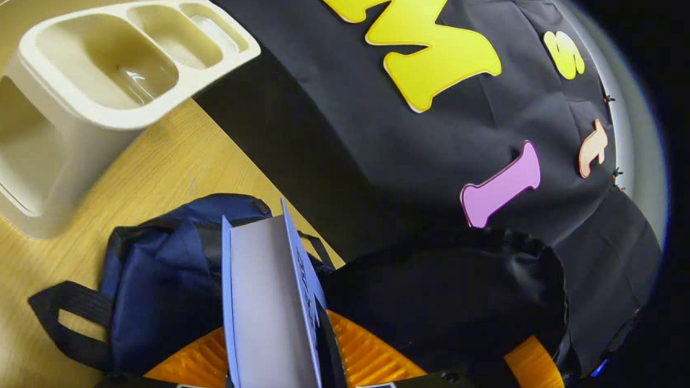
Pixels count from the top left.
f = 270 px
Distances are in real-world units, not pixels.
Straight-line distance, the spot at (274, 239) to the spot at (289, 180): 42.2 centimetres.
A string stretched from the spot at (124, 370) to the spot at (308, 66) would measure 52.0 centimetres.
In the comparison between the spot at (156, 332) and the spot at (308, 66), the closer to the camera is the spot at (156, 332).
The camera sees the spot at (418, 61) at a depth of 44.9 centimetres.
